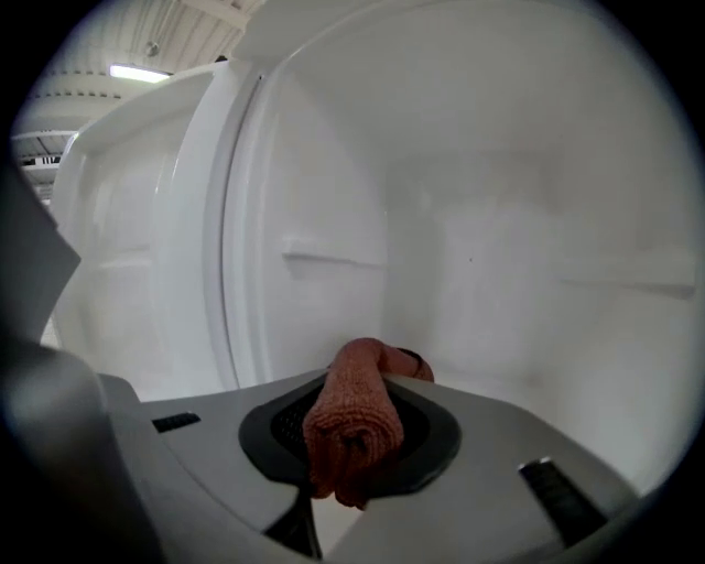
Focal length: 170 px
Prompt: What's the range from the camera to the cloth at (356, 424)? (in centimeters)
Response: about 4.8 centimeters

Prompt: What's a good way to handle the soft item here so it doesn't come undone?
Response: Grip it gently but firmly around the middle so that it stays bunched together.

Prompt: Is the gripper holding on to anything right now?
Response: Yes, it appears to be holding a reddish-brown, rolled or folded cloth.

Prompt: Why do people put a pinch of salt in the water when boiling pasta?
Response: It seasons the pasta as it cooks, giving it more flavor.

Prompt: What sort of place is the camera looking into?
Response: An empty, open white compartment, like a fridge or cooler

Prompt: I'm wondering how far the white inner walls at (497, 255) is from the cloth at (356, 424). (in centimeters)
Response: about 18.5 centimeters

